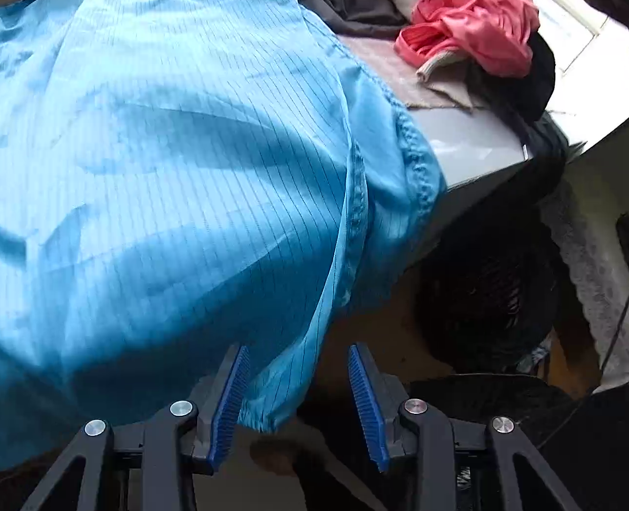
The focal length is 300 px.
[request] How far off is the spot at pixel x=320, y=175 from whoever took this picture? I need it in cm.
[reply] 14.8
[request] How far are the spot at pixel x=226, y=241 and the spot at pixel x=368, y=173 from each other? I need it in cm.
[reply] 8.5
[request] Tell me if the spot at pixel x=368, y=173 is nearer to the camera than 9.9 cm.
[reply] No
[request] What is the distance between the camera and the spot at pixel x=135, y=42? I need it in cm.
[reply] 15.5
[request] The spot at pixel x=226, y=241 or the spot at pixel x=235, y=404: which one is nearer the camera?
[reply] spot at pixel x=235, y=404
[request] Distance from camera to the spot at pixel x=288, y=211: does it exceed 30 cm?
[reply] No
